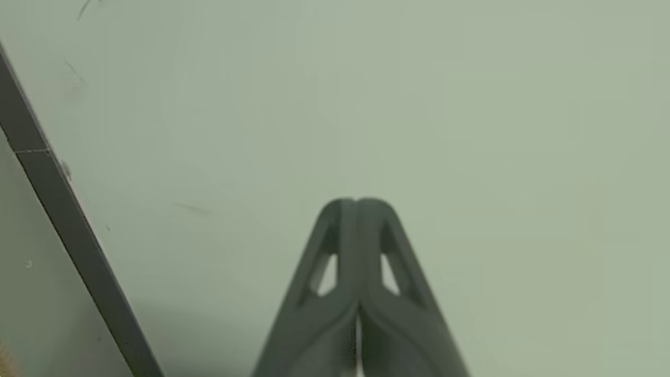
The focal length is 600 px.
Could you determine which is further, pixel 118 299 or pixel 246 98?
pixel 118 299

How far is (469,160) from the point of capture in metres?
0.598

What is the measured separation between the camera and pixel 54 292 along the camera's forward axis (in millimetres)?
725

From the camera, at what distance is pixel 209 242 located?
71.5 centimetres

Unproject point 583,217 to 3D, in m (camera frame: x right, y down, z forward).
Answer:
(0.257, 0.031, 0.615)

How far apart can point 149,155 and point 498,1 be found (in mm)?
393

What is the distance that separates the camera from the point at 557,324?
0.708m

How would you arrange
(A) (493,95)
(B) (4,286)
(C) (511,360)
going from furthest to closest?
(C) (511,360) > (B) (4,286) > (A) (493,95)

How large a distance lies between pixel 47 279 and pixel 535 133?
22.27 inches

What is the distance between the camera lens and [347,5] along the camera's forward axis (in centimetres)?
52.2

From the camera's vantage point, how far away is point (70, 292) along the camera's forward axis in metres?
0.750

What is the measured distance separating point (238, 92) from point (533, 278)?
1.246ft

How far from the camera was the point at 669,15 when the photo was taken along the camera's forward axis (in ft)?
1.565

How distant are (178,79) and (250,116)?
0.079 m

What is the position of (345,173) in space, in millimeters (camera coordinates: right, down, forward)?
(11, -16, 630)

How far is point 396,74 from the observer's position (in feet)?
1.819

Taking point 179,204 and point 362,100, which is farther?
point 179,204

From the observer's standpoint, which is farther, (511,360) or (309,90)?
(511,360)

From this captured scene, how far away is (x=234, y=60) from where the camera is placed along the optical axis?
22.49 inches

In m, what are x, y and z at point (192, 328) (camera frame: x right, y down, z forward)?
(-0.185, 0.180, 0.809)

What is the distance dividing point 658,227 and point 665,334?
0.159 m

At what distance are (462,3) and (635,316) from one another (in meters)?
0.421

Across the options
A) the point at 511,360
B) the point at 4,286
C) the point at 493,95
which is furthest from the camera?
the point at 511,360
